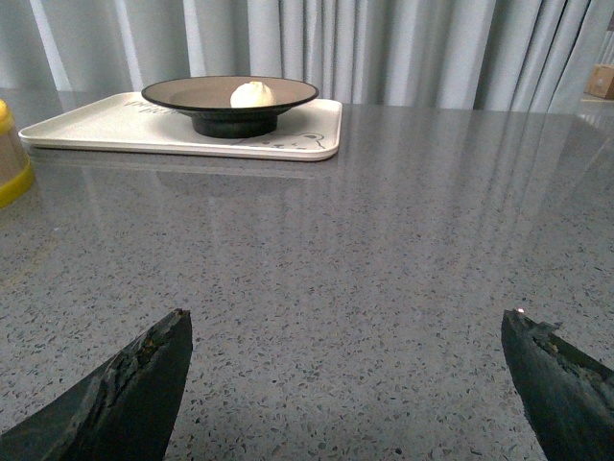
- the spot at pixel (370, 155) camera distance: 0.45 metres
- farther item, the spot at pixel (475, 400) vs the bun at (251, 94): the bun at (251, 94)
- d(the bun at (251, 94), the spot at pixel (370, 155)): 0.16 metres
